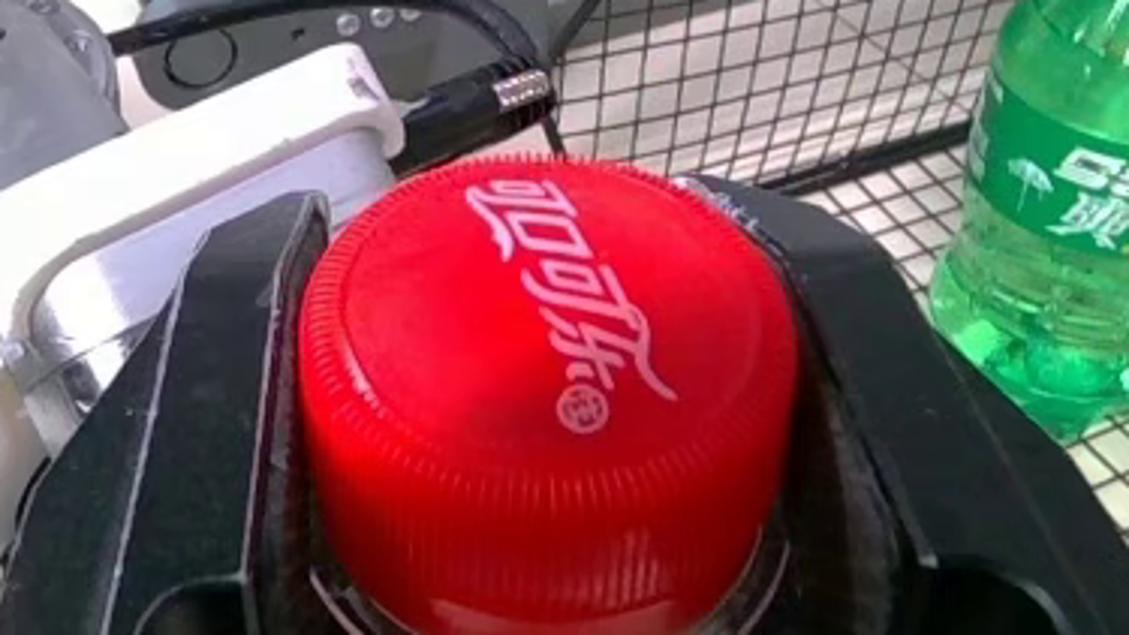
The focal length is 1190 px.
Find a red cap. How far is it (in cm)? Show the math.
Pixel: (549, 350)
Opposite edges: (305, 415), (787, 415)
Apparent span = 787 - 305 = 482 px
Physical span ≈ 2.7 cm
Depth = focal length * physical span / apparent span = 1190 * 2.7 / 482 = 6.7 cm
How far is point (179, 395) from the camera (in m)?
0.07
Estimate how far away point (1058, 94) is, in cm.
25.2
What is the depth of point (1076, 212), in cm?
25.8
